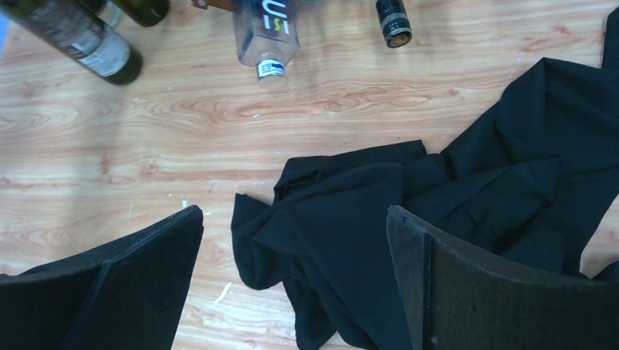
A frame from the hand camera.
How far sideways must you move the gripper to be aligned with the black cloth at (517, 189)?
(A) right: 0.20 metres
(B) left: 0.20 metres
A
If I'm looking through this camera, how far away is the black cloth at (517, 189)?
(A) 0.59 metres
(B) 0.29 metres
B
